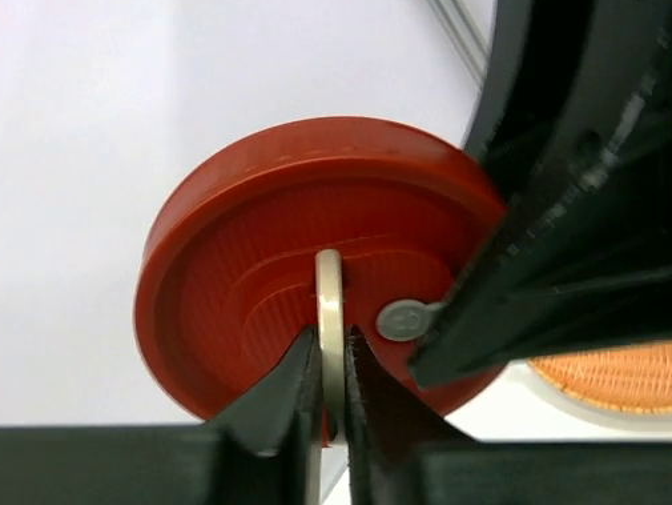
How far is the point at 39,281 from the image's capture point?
53.7 cm

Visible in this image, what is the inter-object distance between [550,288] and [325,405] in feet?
0.22

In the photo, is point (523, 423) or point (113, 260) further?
point (523, 423)

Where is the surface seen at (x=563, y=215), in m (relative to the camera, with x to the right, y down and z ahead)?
(0.048, -0.008, 0.110)

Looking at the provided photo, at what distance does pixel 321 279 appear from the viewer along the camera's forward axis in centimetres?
12.3

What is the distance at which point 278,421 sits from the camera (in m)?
0.08

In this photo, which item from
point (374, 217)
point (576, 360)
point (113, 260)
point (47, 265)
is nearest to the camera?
point (374, 217)

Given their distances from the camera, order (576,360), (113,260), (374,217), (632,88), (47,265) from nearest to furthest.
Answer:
1. (632,88)
2. (374,217)
3. (47,265)
4. (113,260)
5. (576,360)

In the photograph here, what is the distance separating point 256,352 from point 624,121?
0.11 metres

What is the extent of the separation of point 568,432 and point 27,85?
26.89 inches

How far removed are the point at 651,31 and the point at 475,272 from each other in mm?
61

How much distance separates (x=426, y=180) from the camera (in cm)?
11.8

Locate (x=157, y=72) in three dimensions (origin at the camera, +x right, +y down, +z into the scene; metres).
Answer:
(-0.202, -0.203, 0.590)

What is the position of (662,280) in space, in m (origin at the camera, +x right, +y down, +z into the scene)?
(0.076, 0.007, 0.122)

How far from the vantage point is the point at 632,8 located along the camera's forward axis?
91mm

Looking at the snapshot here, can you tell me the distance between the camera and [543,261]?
122mm

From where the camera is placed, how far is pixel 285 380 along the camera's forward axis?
0.10 metres

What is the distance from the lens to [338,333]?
12.0 cm

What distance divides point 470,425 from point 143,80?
1.880 ft

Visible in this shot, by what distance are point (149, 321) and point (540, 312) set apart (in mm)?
101

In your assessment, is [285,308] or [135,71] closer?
[285,308]

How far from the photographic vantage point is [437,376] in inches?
5.66

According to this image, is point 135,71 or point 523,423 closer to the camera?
point 135,71
